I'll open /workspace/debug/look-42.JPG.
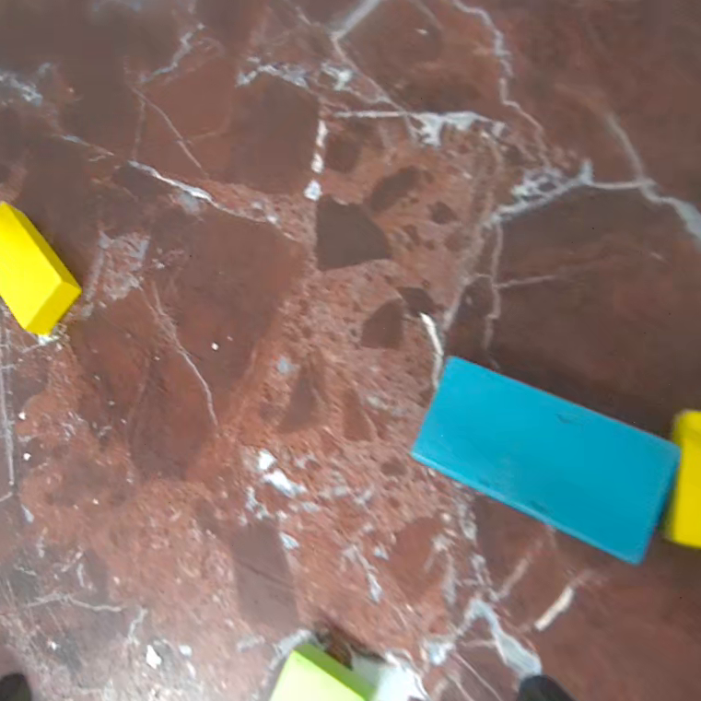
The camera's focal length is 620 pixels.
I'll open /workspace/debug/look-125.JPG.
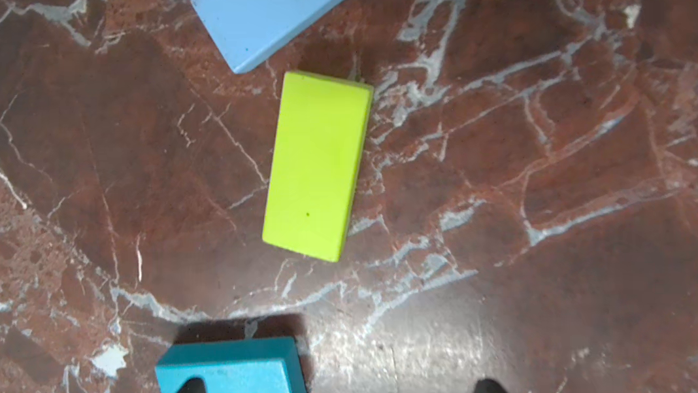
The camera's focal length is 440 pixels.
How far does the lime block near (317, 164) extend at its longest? 0.061 metres.
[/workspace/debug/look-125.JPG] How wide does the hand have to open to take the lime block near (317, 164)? 0.031 metres.
